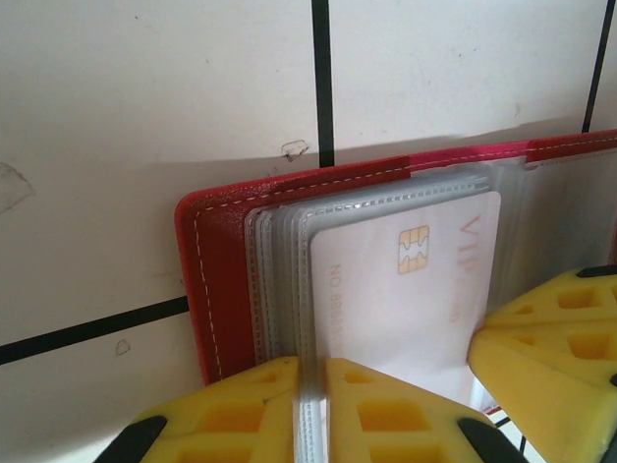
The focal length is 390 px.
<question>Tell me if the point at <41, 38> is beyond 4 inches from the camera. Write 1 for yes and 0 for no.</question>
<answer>0</answer>
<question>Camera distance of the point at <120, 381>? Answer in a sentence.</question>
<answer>Measured from the camera, the point at <120, 381> is 3.3 inches away.</answer>
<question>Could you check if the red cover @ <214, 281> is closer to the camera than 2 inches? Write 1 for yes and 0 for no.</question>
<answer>0</answer>
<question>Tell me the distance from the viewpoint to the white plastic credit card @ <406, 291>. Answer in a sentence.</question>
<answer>The white plastic credit card @ <406, 291> lies at roughly 3.7 inches from the camera.</answer>
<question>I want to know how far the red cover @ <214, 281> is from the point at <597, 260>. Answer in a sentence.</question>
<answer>A straight line from the red cover @ <214, 281> to the point at <597, 260> would be 5.9 inches long.</answer>
